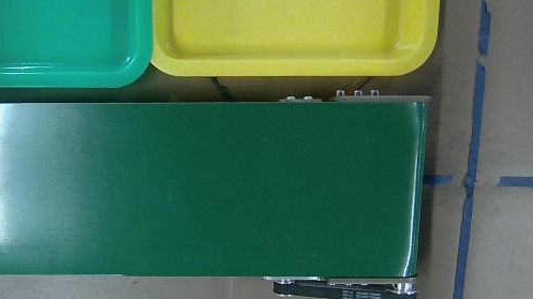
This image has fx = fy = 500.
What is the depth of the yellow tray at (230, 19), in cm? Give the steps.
Actual span: about 25.1 cm
Opposite edges: (154, 19), (437, 19)
Span in the image = 437 - 154 = 283 px
Distance from the camera = focal length * actual span / span in the image = 500 * 25.1 / 283 = 44.3 cm
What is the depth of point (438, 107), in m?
0.476
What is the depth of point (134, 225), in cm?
42.6
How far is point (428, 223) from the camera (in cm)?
49.5
